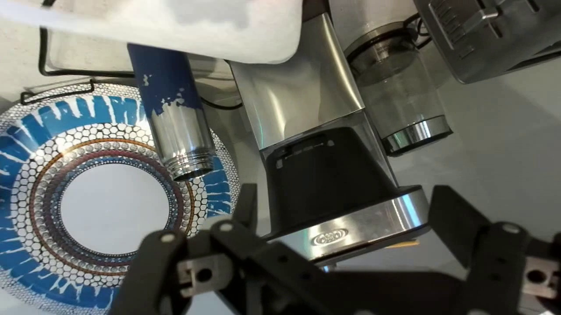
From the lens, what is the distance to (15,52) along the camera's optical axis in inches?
15.97

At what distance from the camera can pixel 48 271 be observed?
1.757 feet

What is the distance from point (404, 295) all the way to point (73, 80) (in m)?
0.57

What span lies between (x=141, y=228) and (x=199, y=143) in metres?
0.28

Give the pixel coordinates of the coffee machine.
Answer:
(324, 175)

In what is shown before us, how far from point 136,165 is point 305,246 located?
423 millimetres

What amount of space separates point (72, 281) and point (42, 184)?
17.8cm

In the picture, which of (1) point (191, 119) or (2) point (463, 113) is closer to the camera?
(1) point (191, 119)

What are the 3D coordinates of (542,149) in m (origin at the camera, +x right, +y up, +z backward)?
(0.562, 0.019, -0.694)

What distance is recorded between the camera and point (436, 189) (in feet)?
0.51

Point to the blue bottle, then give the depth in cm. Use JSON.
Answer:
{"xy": [172, 115], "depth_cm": 41.6}

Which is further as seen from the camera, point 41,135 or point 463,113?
point 463,113

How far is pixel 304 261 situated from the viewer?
9.0cm

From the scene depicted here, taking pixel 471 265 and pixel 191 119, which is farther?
pixel 191 119

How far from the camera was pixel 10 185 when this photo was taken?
18.96 inches

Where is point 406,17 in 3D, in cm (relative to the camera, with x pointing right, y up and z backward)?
(23.7, 27.0, -61.5)

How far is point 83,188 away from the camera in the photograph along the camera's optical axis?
21.30 inches

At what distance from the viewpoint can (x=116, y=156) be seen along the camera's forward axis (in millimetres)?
556

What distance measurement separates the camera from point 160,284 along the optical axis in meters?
0.09
